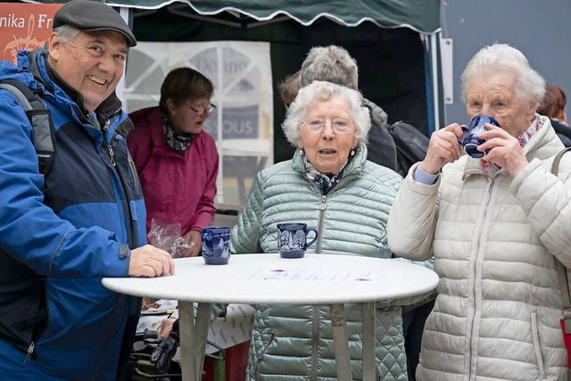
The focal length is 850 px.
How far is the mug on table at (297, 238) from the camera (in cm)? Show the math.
Edge pixels: (277, 239), (318, 239)
Actual size ≈ 13.1 cm
Apparent size = 318 - 277 = 41 px
Depth = focal length * actual size / apparent size = 850 * 13.1 / 41 = 271.6 cm
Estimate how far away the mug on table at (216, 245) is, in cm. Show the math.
Edge pixels: (216, 226), (216, 264)
Actual size ≈ 11.6 cm
Apparent size = 264 - 226 = 38 px
Depth = focal length * actual size / apparent size = 850 * 11.6 / 38 = 259.5 cm
